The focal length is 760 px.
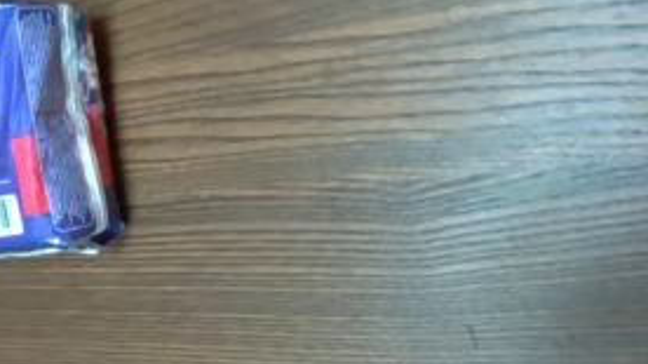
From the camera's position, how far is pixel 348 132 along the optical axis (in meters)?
0.35

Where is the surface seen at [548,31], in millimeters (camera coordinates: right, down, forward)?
(92, -62, 323)

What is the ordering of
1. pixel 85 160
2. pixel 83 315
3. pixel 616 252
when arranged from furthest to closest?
pixel 83 315
pixel 85 160
pixel 616 252

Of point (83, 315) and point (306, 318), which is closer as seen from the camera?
point (306, 318)

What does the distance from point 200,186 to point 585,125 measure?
0.18 m

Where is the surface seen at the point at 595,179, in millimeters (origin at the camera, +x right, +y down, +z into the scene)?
(109, -1, 317)

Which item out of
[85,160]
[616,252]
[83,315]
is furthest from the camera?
[83,315]

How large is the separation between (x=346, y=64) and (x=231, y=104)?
0.06 meters

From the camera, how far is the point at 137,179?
0.39m

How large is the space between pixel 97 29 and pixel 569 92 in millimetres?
240

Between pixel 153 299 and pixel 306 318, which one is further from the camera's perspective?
pixel 153 299

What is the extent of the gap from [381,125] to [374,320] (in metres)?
0.09

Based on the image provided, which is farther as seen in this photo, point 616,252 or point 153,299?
point 153,299

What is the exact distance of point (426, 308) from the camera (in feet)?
1.12

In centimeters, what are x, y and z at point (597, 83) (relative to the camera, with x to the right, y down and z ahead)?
(11.0, -4.0, 31.7)

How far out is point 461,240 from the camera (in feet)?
1.10

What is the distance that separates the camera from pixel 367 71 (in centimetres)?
34.9

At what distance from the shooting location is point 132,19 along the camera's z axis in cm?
39.3

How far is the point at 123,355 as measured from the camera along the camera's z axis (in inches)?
15.65

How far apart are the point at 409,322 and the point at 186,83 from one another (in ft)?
0.53

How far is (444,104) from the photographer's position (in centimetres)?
33.8

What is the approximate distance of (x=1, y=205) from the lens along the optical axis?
0.36 m
